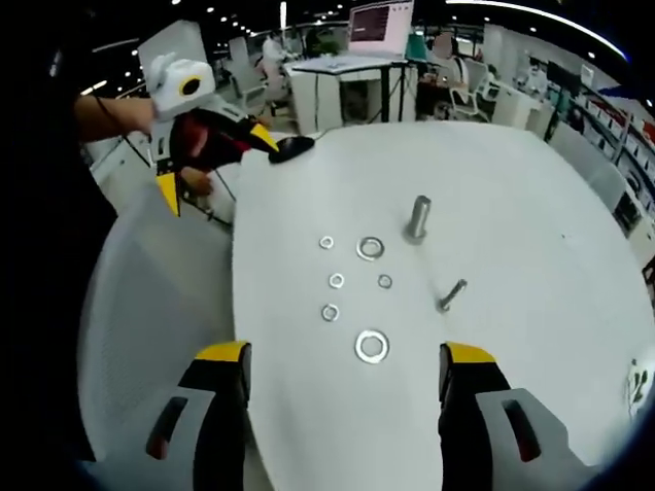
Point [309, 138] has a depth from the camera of 44.8 centimetres.
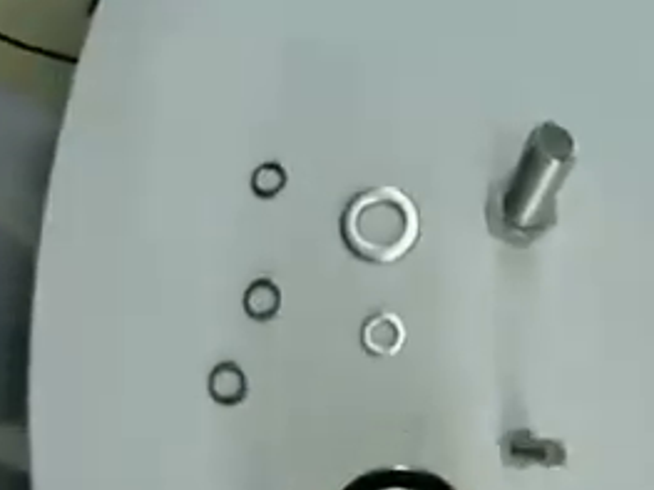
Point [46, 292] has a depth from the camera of 25.7 centimetres.
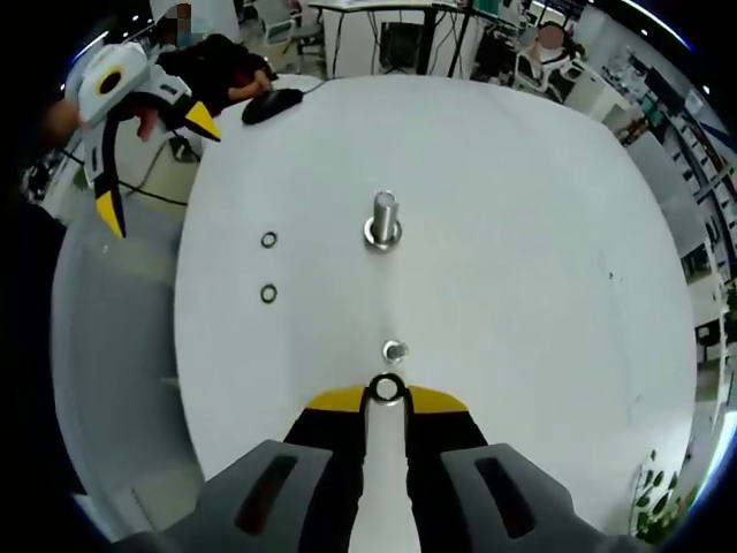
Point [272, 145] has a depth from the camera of 28.5 centimetres.
